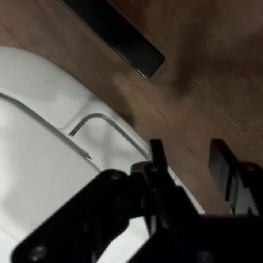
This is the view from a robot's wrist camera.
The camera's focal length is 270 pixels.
How far from the camera would you say the dark bar at [124, 40] is?
[a] 1473 millimetres
[b] 2083 millimetres
[c] 737 millimetres
[d] 1042 millimetres
c
is pixel [81, 147] behind pixel [211, 130] depth-wise
[a] Yes
[b] No
b
Tell me the distance from the viewpoint to pixel [169, 50].
[a] 1618 millimetres
[b] 832 millimetres
[c] 428 millimetres
b
How far is pixel [120, 140] from where the picture was taken?
[a] 235 millimetres
[b] 448 millimetres
a
